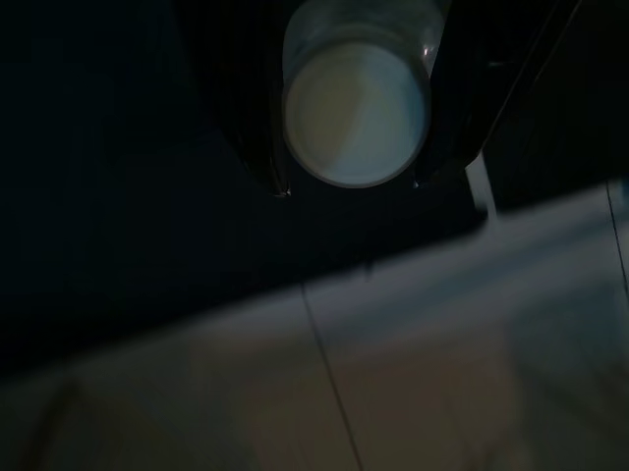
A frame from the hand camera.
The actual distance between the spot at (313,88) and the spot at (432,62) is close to 2.5 cm.
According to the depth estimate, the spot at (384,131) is 8.5 cm from the camera.
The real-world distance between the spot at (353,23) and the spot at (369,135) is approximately 2.4 cm.
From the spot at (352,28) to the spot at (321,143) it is 2.6 cm.
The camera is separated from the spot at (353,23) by 8.3 cm.
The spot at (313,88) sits 7.6 cm from the camera.
